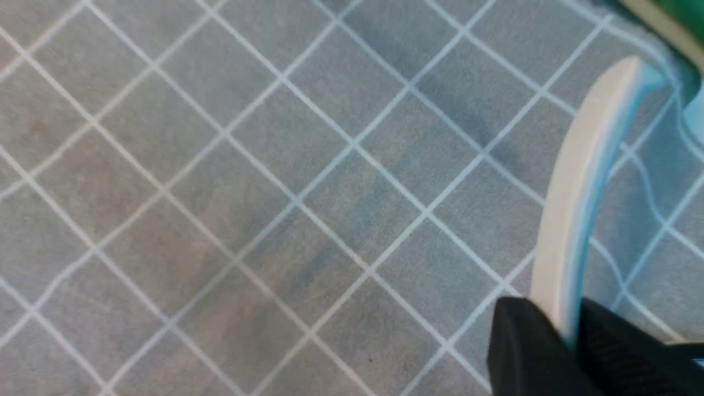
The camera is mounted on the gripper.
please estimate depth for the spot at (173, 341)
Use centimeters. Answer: 22.4 cm
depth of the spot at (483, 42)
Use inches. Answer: 9.8 in
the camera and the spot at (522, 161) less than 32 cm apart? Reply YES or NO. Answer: YES
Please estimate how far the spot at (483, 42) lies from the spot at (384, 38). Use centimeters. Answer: 4.9 cm
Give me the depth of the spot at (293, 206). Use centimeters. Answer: 23.7 cm
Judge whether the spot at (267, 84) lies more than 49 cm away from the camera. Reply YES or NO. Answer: NO
